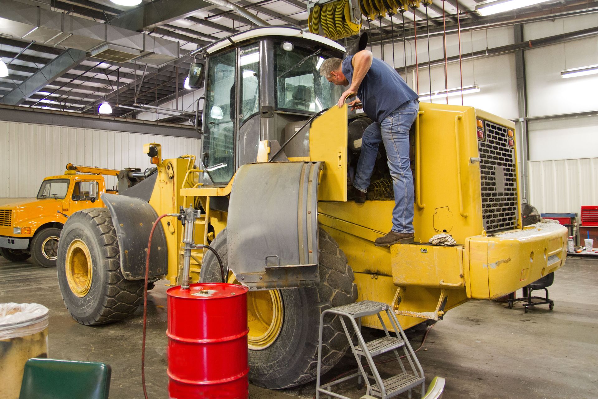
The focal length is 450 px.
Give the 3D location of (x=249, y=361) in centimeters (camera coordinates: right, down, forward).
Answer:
(-37, 119, 332)

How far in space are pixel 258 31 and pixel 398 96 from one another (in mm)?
1498

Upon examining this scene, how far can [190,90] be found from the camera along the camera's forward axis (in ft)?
61.0

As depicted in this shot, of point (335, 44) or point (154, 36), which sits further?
point (154, 36)

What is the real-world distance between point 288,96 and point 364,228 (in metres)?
1.36

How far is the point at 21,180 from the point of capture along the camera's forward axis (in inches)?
564

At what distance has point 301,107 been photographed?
4004mm

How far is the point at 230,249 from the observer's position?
290 cm

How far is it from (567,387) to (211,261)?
9.35 feet

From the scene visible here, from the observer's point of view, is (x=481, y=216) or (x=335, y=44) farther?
(x=335, y=44)

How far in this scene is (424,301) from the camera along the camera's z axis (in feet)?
10.4

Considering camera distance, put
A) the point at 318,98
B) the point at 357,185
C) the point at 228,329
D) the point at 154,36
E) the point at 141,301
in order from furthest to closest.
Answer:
the point at 154,36 > the point at 141,301 > the point at 318,98 > the point at 357,185 > the point at 228,329

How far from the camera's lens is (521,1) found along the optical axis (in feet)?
29.7

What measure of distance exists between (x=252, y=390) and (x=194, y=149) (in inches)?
646

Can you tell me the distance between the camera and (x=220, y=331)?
2662 mm

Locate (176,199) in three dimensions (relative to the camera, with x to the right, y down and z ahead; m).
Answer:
(-1.34, -0.01, 4.96)

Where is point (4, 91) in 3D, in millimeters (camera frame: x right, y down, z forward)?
(-12296, -4501, 18891)

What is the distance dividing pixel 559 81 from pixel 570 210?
3.56 meters

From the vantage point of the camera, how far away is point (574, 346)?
14.3ft

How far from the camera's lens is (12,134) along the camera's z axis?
13961 millimetres

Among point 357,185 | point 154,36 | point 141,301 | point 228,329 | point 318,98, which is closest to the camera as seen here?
point 228,329

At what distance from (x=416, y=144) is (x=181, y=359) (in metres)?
2.12

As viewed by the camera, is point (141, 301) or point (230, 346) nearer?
point (230, 346)
